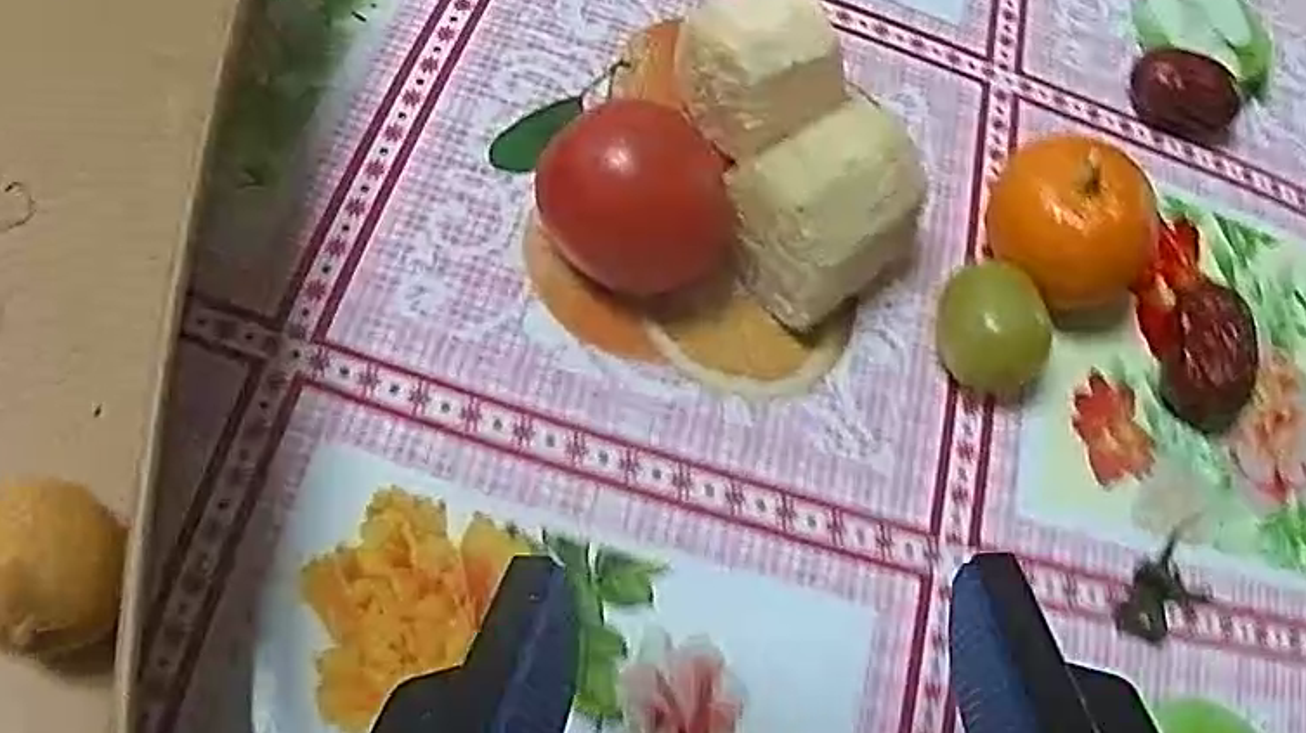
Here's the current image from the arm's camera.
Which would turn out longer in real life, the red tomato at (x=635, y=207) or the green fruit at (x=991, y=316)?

The red tomato

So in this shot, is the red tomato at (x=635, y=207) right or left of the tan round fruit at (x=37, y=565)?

Right

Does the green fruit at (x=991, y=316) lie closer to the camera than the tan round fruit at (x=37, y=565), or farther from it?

Farther

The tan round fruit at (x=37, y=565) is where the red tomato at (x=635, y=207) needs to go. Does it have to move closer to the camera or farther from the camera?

Closer

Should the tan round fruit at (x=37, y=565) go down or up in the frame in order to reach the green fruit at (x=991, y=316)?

Up

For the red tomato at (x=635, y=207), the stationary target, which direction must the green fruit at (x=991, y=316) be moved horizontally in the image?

Left

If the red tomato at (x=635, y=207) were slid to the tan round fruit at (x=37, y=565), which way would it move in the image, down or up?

Down

